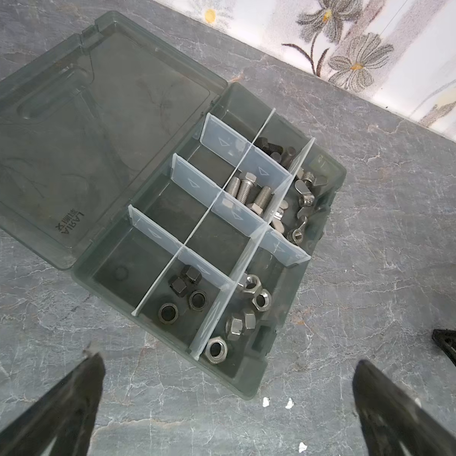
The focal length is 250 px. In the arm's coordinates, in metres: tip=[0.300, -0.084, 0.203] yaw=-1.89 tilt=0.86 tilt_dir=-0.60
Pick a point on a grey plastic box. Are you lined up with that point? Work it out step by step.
Grey plastic box: at (94, 154)
Where the gripper would land, going straight down: (173, 344)
Offset right in the image ~ -0.100 m
Offset up in the image ~ 0.194 m
Image right, in the arm's axes = (cos(yaw), sin(yaw)) = (cos(-1.89), sin(-1.89)) = (-0.314, -0.949)
Image up, in the arm's axes = (-sin(yaw), cos(yaw)) = (0.949, -0.314)
Move = offset right * image right + offset up * image up = -0.100 * (-0.314, -0.949) + 0.194 * (0.949, -0.314) = (0.216, 0.034) m
New position = tip + move = (0.300, -0.084) + (0.216, 0.034) = (0.516, -0.050) m
Length of the move = sqrt(0.216**2 + 0.034**2) = 0.219 m
Lined up (within 0.02 m)? 0.219 >= 0.02, so no
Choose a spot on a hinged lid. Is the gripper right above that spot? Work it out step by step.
Hinged lid: at (51, 149)
Where the gripper would land, going straight down: (173, 344)
Offset right in the image ~ -0.146 m
Offset up in the image ~ 0.192 m
Image right, in the arm's axes = (cos(yaw), sin(yaw)) = (cos(-1.89), sin(-1.89)) = (-0.314, -0.949)
Image up, in the arm's axes = (-sin(yaw), cos(yaw)) = (0.949, -0.314)
Move = offset right * image right + offset up * image up = -0.146 * (-0.314, -0.949) + 0.192 * (0.949, -0.314) = (0.228, 0.078) m
New position = tip + move = (0.300, -0.084) + (0.228, 0.078) = (0.528, -0.006) m
Length of the move = sqrt(0.228**2 + 0.078**2) = 0.241 m
Lined up (within 0.02 m)? 0.241 >= 0.02, so no
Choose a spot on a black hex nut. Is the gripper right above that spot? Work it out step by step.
Black hex nut: at (190, 273)
Where the gripper would land, going straight down: (173, 344)
Offset right in the image ~ 0.018 m
Offset up in the image ~ 0.065 m
Image right, in the arm's axes = (cos(yaw), sin(yaw)) = (cos(-1.89), sin(-1.89)) = (-0.314, -0.949)
Image up, in the arm's axes = (-sin(yaw), cos(yaw)) = (0.949, -0.314)
Move = offset right * image right + offset up * image up = 0.018 * (-0.314, -0.949) + 0.065 * (0.949, -0.314) = (0.056, -0.037) m
New position = tip + move = (0.300, -0.084) + (0.056, -0.037) = (0.356, -0.121) m
Length of the move = sqrt(0.056**2 + (-0.037)**2) = 0.067 m
Lined up (within 0.02 m)? 0.067 >= 0.02, so no
